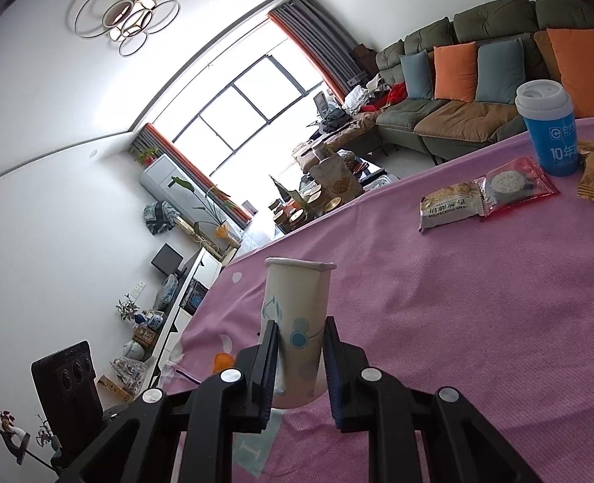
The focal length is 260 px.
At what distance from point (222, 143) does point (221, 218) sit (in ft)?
6.382

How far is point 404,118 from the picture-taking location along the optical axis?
140.0 centimetres

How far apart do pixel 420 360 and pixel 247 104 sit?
4.945m

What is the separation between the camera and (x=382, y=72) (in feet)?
7.061

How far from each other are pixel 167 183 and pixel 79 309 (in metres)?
2.039

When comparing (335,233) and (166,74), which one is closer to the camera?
(335,233)

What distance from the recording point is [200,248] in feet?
10.669

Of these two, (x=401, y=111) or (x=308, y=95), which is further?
(x=308, y=95)

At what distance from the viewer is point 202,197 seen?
3.272 metres

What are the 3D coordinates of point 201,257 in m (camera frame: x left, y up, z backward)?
(1.084, -0.169, -2.802)

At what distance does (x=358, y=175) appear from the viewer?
1159 mm

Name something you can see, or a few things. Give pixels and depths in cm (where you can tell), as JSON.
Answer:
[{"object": "grey snack packet", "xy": [452, 209], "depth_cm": 17.5}, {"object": "peel", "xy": [223, 362]}, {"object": "crumpled white paper cup", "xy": [297, 322], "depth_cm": 9.5}, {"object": "blue lidded cup", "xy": [548, 129]}, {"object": "red packet", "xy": [515, 183], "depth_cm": 14.8}]

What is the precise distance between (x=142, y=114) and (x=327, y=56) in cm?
251.0

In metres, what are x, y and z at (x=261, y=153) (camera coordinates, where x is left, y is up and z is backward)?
(0.652, 1.648, -4.594)

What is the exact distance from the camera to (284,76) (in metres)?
3.969

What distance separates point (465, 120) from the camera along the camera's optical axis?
2.940 ft

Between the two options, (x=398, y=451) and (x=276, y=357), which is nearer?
(x=398, y=451)

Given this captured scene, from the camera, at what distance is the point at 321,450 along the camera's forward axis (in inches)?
4.63
